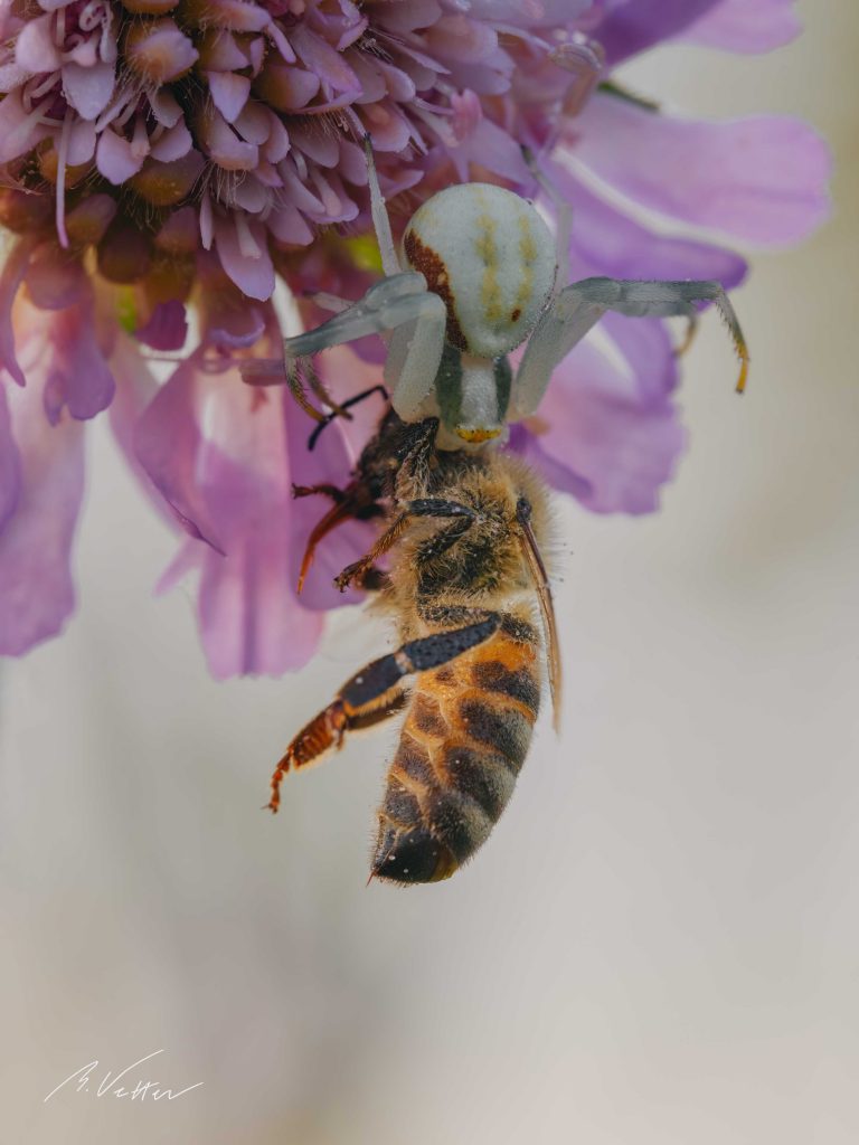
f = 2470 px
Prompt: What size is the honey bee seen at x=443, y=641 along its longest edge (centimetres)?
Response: It measures roughly 1.2 cm.

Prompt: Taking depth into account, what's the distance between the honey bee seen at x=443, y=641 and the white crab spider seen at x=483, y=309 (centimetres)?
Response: That's roughly 0.9 cm.

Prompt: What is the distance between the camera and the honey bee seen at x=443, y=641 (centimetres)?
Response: 6.5 cm, roughly.

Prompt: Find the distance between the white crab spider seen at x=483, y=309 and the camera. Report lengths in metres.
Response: 0.067 m, roughly.

